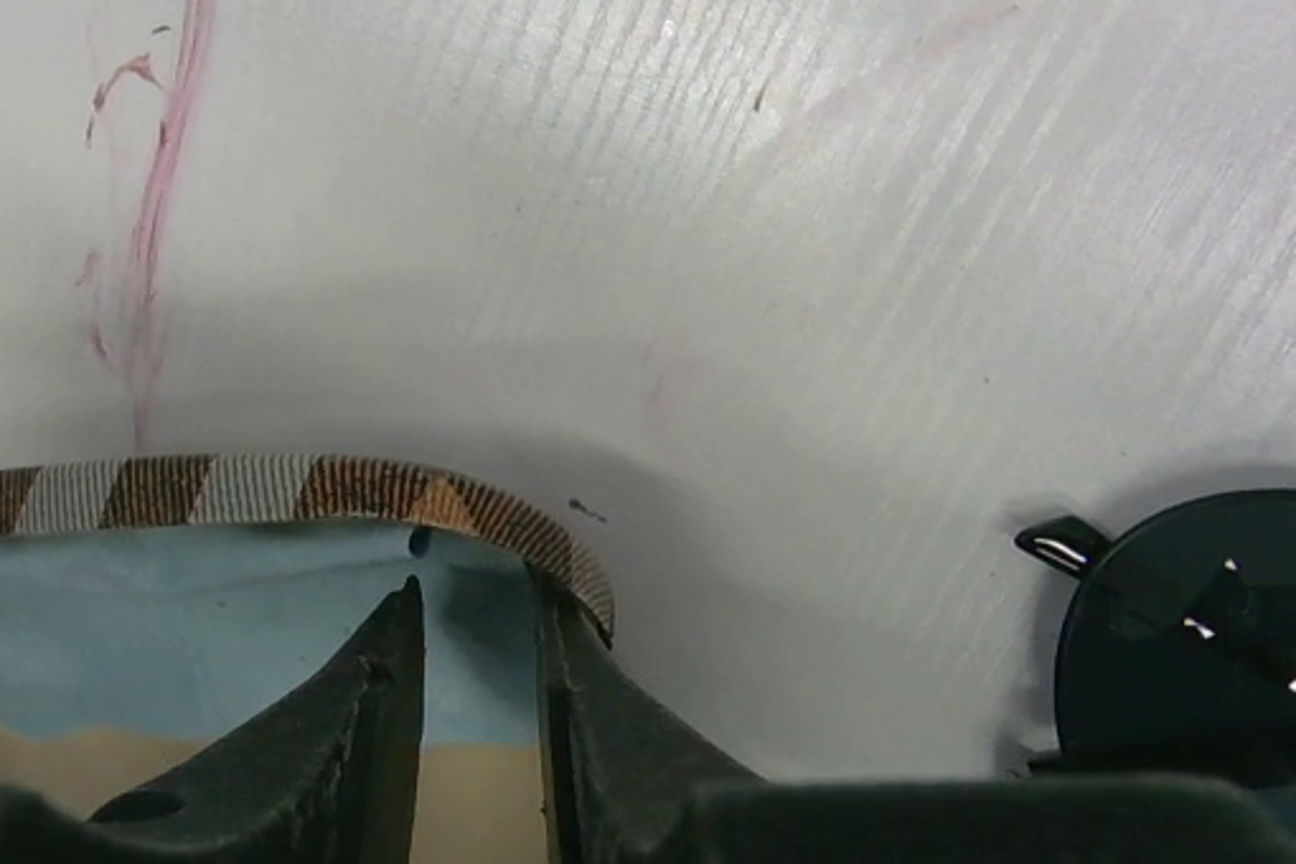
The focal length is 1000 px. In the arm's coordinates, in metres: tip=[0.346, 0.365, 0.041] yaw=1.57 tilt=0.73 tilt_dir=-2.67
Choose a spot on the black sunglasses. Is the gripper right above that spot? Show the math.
Black sunglasses: at (1198, 639)
Spot straight below the gripper: (499, 599)
Gap right in the image ~ 0.094 m
Gap up in the image ~ 0.004 m
Image right, in the arm's axes = (cos(yaw), sin(yaw)) = (cos(1.57), sin(1.57)) = (0.001, 1.000)
Image up, in the arm's axes = (-sin(yaw), cos(yaw)) = (-1.000, 0.001)
Move = gap right * image right + gap up * image up = 0.094 * (0.001, 1.000) + 0.004 * (-1.000, 0.001) = (-0.004, 0.094) m
Goal = tip + move = (0.346, 0.365) + (-0.004, 0.094) = (0.342, 0.459) m
Length of the move = sqrt((-0.004)**2 + 0.094**2) = 0.094 m
Lined up (within 0.02 m)? 0.094 >= 0.02, so no
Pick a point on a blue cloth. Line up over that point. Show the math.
Blue cloth: at (186, 621)
Spot straight below the gripper: (499, 599)
Gap right in the image ~ -0.059 m
Gap up in the image ~ -0.010 m
Image right, in the arm's axes = (cos(yaw), sin(yaw)) = (cos(1.57), sin(1.57)) = (0.001, 1.000)
Image up, in the arm's axes = (-sin(yaw), cos(yaw)) = (-1.000, 0.001)
Move = gap right * image right + gap up * image up = -0.059 * (0.001, 1.000) + (-0.010) * (-1.000, 0.001) = (0.010, -0.059) m
Goal = tip + move = (0.346, 0.365) + (0.010, -0.059) = (0.356, 0.306) m
Length of the move = sqrt(0.010**2 + (-0.059)**2) = 0.060 m
Already lined up (within 0.02 m)? 0.060 >= 0.02, so no
